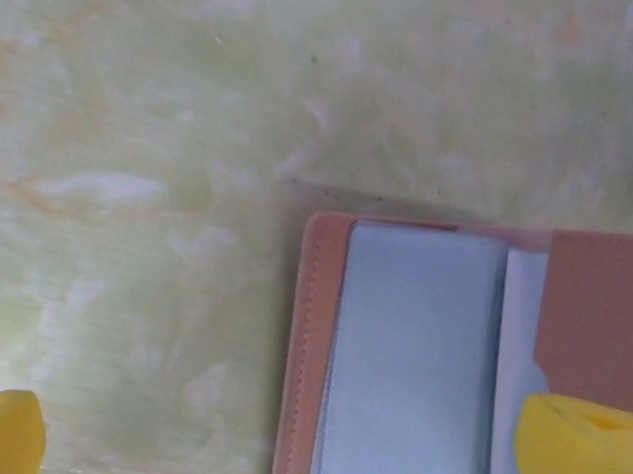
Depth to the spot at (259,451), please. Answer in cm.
16.1
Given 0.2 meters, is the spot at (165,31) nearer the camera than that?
Yes
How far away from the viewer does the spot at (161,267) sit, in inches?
5.6
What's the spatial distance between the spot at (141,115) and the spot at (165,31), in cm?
2.3
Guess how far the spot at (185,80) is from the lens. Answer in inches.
5.5
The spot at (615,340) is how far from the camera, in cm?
14.7
